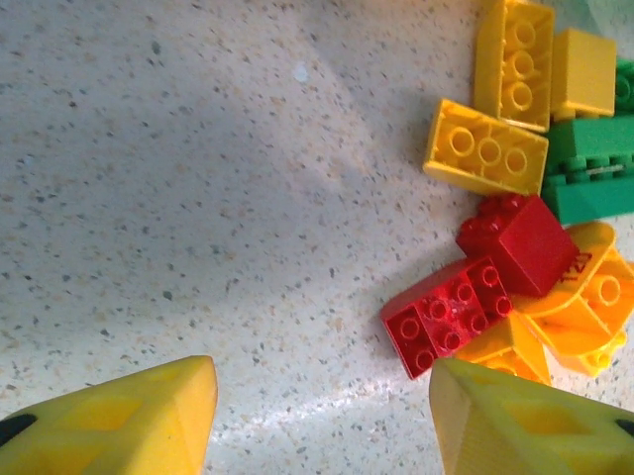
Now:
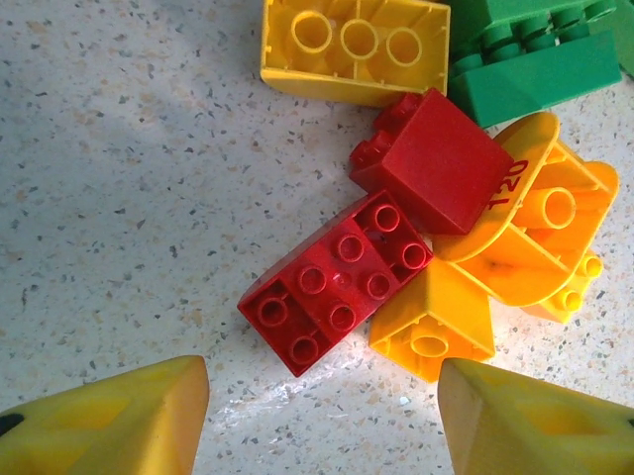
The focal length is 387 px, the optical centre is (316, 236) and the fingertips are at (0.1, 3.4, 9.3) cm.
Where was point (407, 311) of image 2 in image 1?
[491, 345]
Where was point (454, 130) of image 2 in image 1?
[545, 225]
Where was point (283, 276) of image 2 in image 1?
[416, 305]
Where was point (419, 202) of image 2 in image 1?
[516, 270]
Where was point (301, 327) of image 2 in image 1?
[423, 343]
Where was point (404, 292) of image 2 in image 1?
[488, 331]
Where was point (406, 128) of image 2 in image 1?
[515, 218]
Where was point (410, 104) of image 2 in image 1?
[518, 202]
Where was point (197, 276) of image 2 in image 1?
[344, 294]
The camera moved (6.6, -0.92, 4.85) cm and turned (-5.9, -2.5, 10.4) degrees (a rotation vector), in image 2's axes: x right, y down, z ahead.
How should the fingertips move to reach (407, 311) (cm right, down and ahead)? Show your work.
Same point in image 1: (491, 345)
Lens distortion: small
Without the rotation = (491, 345) rotated by (5.9, 2.5, -10.4) degrees = (521, 271)
Parallax in x = 521 - 407 = 114 px
Pixels from centre = 521 - 316 = 205 px
Depth = (focal length * move right - pixels from centre * move ahead) / parallax = (387 * 6.6 - 205 * 4.85) / 114 = (2554.2 - 994.25) / 114 = 1559.95 / 114 = 13.7 cm
Right of the camera = (x - centre x) * depth / focal length = (407 - 316) * 13.7 / 387 = 3.2 cm
Down from the camera = (y - centre y) * depth / focal length = (311 - 236) * 13.7 / 387 = 2.7 cm
Offset = (right, down, depth) - fingertips = (3.2, 2.7, 13.7) - (0.1, 3.4, 9.3) = (3.1, -0.7, 4.4) cm
Is that point where the fingertips would close? no
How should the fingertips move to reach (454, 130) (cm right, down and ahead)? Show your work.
Same point in image 1: (545, 225)
Lens distortion: small
Without the rotation = (545, 225) rotated by (5.9, 2.5, -10.4) degrees = (562, 140)
Parallax in x = 562 - 454 = 108 px
Pixels from centre = 562 - 316 = 246 px
Depth = (focal length * move right - pixels from centre * move ahead) / parallax = (387 * 6.6 - 246 * 4.85) / 108 = (2554.2 - 1193.1) / 108 = 1361.1 / 108 = 12.6 cm
Right of the camera = (x - centre x) * depth / focal length = (454 - 316) * 12.6 / 387 = 4.5 cm
Down from the camera = (y - centre y) * depth / focal length = (130 - 236) * 12.6 / 387 = -3.5 cm
Offset = (right, down, depth) - fingertips = (4.5, -3.5, 12.6) - (0.1, 3.4, 9.3) = (4.4, -6.9, 3.3) cm
Is that point where the fingertips would close? no
